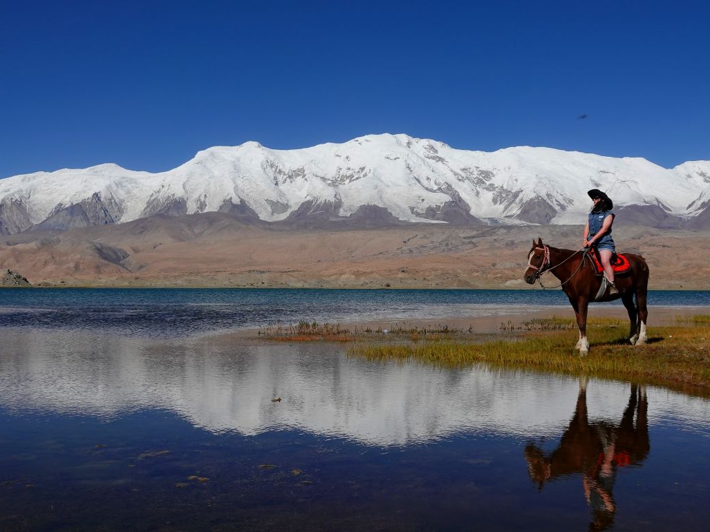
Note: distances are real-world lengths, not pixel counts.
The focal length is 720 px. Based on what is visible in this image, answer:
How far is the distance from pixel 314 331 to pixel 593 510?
95.3ft

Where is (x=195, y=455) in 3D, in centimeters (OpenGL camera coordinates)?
(-269, -320, -1209)

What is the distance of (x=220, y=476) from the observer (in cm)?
1092

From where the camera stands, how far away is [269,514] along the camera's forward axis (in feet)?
30.7

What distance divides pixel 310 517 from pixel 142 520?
2.13 metres

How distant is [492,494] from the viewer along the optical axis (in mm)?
10215

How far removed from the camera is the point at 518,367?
23.6m

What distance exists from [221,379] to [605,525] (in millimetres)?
13674

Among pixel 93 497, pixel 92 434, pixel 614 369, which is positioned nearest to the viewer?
pixel 93 497

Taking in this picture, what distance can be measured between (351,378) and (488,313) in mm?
45079

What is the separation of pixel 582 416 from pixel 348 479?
6838mm

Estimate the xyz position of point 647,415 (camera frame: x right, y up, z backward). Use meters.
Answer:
(6.35, -3.25, -15.68)

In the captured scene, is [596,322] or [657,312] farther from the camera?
[657,312]

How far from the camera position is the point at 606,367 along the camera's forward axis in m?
22.4

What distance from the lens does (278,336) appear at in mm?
36368

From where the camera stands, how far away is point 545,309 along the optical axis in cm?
7069

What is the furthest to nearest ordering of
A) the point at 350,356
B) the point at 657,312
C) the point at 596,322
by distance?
1. the point at 657,312
2. the point at 596,322
3. the point at 350,356

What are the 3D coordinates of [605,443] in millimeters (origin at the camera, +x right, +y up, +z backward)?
(4579, -3248, -13211)

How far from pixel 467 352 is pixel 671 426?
1218 centimetres

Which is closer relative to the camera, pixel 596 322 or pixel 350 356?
pixel 350 356

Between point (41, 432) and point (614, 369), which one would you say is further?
point (614, 369)

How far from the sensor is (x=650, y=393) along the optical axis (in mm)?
18468

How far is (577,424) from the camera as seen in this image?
14.7m
